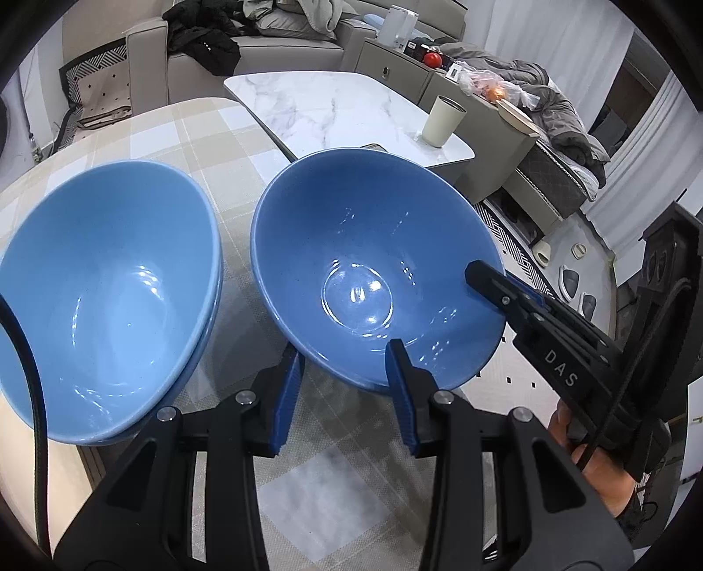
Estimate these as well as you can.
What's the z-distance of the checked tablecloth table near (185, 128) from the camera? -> 37.6 centimeters
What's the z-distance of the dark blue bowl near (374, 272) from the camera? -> 22.3 centimeters
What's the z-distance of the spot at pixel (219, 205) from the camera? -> 30.9 centimeters
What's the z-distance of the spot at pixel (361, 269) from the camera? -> 22.3 centimeters
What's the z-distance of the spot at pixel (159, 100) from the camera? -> 111.6 centimeters
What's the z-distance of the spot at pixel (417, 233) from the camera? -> 22.1 centimeters
